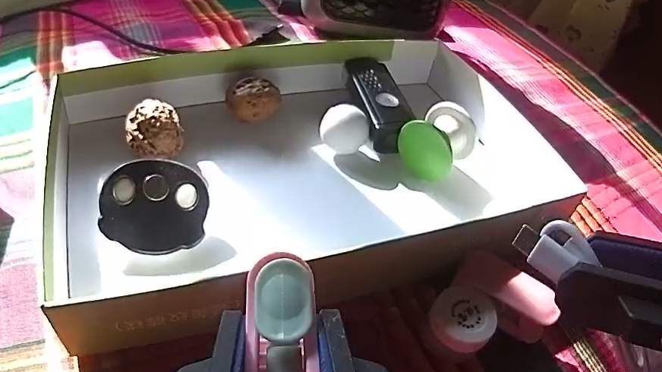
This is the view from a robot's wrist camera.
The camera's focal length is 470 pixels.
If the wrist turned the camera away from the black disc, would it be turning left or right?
right
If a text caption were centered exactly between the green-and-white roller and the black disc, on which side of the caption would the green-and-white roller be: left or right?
right
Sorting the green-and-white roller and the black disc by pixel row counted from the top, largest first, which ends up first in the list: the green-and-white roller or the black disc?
the black disc
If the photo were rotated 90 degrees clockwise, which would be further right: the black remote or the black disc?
the black remote
